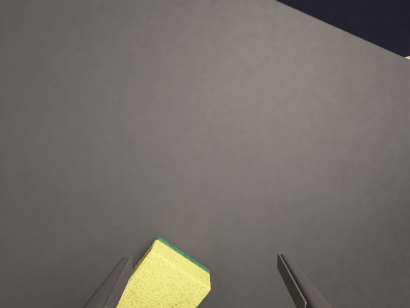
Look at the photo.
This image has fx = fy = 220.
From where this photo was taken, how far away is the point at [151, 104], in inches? ~8.6 inches
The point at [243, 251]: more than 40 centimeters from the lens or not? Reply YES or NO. NO
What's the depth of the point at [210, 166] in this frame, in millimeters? ~227 millimeters
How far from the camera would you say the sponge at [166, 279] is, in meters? ~0.215 meters
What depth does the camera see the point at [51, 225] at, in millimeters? ~236 millimeters
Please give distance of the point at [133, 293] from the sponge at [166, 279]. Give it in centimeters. ~3.6 centimeters
